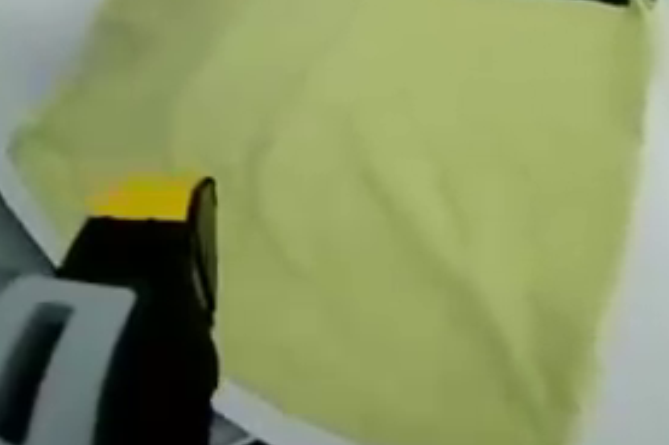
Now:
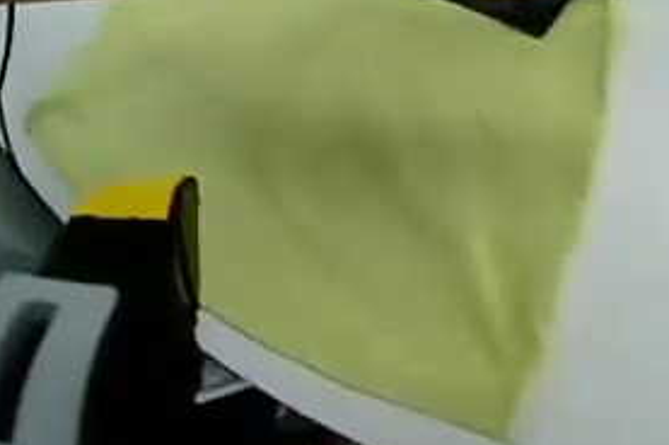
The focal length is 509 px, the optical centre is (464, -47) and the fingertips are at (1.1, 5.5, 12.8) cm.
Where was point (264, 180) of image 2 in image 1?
[260, 214]
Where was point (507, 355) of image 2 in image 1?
[539, 411]
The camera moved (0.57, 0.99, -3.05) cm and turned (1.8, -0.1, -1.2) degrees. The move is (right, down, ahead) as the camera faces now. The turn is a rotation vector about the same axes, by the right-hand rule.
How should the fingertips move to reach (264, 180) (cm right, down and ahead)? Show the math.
In image 1: (260, 214)
Lens distortion: too large to triangulate
Depth: about 22.3 cm
Right of the camera: about -10.0 cm
Down from the camera: about 11.4 cm
From the fingertips = (right, down, depth) - fingertips = (-10.0, 11.4, 22.3) - (1.1, 5.5, 12.8) = (-11.1, 5.9, 9.5) cm
Would the fingertips close on that exact spot? no
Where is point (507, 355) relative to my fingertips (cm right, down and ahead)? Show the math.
In image 1: (539, 411)
Lens distortion: too large to triangulate
Depth: about 15.4 cm
Right of the camera: about 1.7 cm
Down from the camera: about 15.8 cm
From the fingertips = (right, down, depth) - fingertips = (1.7, 15.8, 15.4) - (1.1, 5.5, 12.8) = (0.6, 10.3, 2.6) cm
Would the fingertips close on that exact spot? no
